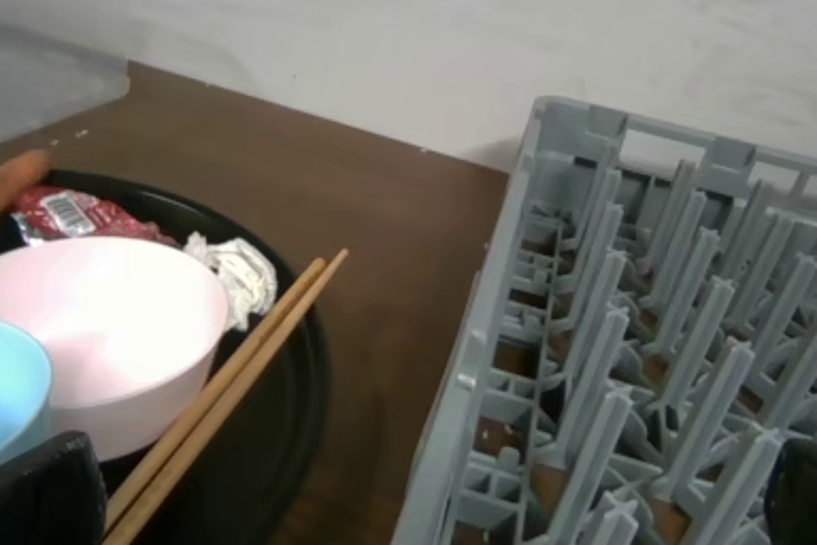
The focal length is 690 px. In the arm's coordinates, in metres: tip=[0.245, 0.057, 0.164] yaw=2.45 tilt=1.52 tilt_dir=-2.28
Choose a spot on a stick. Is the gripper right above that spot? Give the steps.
Stick: at (130, 524)
Spot straight below the gripper: below the picture
Gap right in the picture: about -0.084 m
Gap up in the picture: about 0.107 m
Picture right, in the arm's axes = (cos(yaw), sin(yaw)) = (cos(2.45), sin(2.45)) = (-0.770, 0.638)
Picture up, in the arm's axes = (-sin(yaw), cos(yaw)) = (-0.638, -0.770)
Move = gap right * picture right + gap up * picture up = -0.084 * (-0.770, 0.638) + 0.107 * (-0.638, -0.770) = (-0.004, -0.136) m
Target = tip + move = (0.245, 0.057) + (-0.004, -0.136) = (0.241, -0.079) m
Length of the move = sqrt((-0.004)^2 + (-0.136)^2) = 0.136 m
Lined up (within 0.02 m)? 0.136 >= 0.02, so no
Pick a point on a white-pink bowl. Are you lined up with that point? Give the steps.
White-pink bowl: at (122, 305)
Spot straight below the gripper: below the picture
Gap right in the picture: about -0.132 m
Gap up in the picture: about 0.224 m
Picture right, in the arm's axes = (cos(yaw), sin(yaw)) = (cos(2.45), sin(2.45)) = (-0.770, 0.638)
Picture up, in the arm's axes = (-sin(yaw), cos(yaw)) = (-0.638, -0.770)
Move = gap right * picture right + gap up * picture up = -0.132 * (-0.770, 0.638) + 0.224 * (-0.638, -0.770) = (-0.041, -0.257) m
Target = tip + move = (0.245, 0.057) + (-0.041, -0.257) = (0.204, -0.200) m
Length of the move = sqrt((-0.041)^2 + (-0.257)^2) = 0.260 m
Lined up (within 0.02 m)? 0.260 >= 0.02, so no
